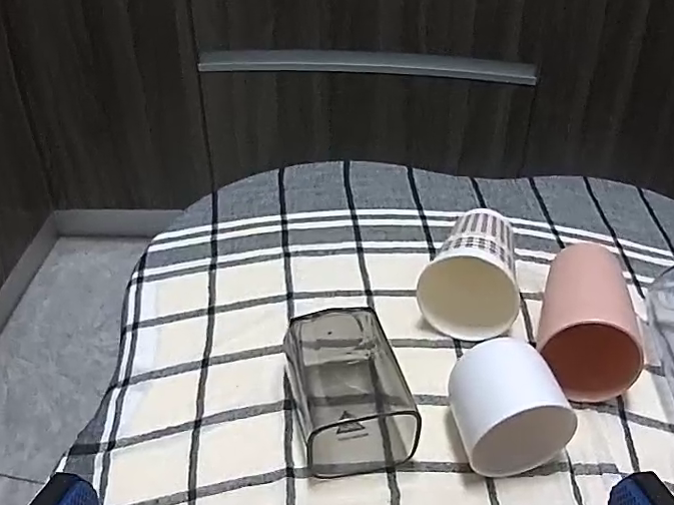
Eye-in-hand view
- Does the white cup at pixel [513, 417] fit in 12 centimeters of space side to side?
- Yes
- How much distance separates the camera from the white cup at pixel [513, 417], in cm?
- I'd say 32.2 centimeters.
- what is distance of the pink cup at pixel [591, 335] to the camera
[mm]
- 394 millimeters or so.
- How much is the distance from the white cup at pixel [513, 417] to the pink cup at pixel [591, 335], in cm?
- ~11.1 centimeters
